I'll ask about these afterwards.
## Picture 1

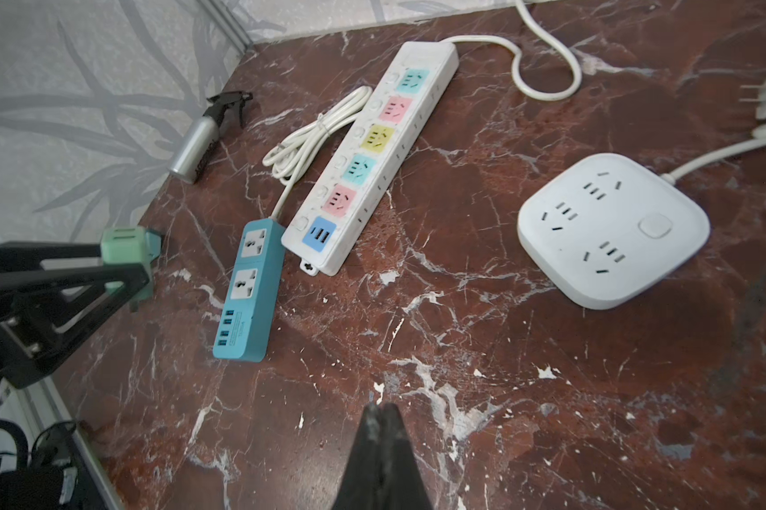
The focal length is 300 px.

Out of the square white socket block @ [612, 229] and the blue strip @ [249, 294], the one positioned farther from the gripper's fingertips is the blue strip.
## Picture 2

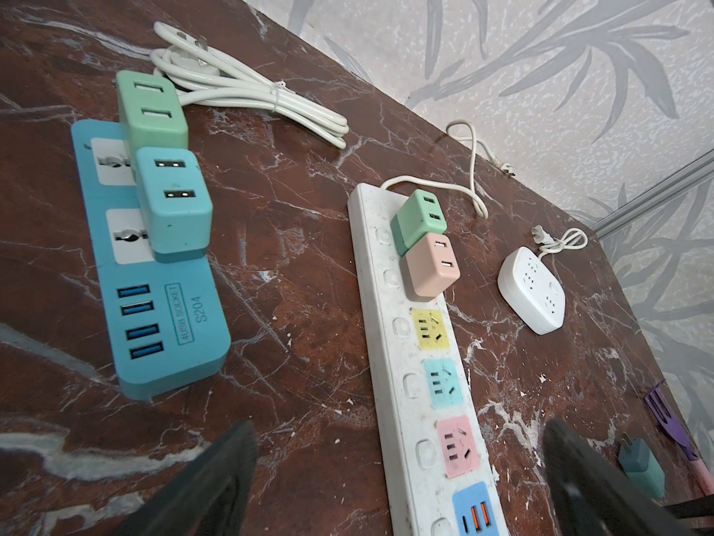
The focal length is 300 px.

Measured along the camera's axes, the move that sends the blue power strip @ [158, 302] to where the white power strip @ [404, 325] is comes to 13.3 centimeters to the right, 2.7 centimeters down and 8.4 centimeters forward.
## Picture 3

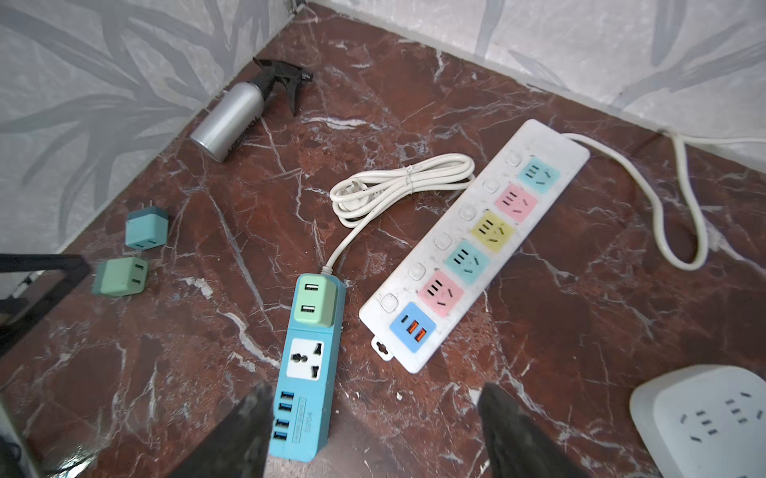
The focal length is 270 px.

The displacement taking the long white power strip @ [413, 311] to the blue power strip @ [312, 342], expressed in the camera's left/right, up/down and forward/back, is 10.1 centimeters to the left, 3.0 centimeters down and 0.1 centimeters forward.
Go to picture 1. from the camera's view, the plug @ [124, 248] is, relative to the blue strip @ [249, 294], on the left.
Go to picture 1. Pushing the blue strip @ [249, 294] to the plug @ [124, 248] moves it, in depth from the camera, closer
